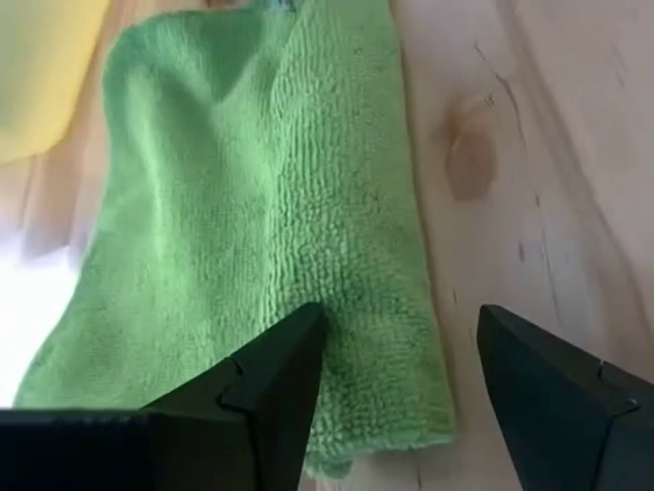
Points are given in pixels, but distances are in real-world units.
The direct distance between the point at x=220, y=221 and the point at x=455, y=142 works out to 3.5 inches.
In this image, the depth of the point at x=173, y=38 is roughly 7.5 inches.
Measured from the camera, the point at x=455, y=142 sits behind the point at x=623, y=180 by 1.1 inches.
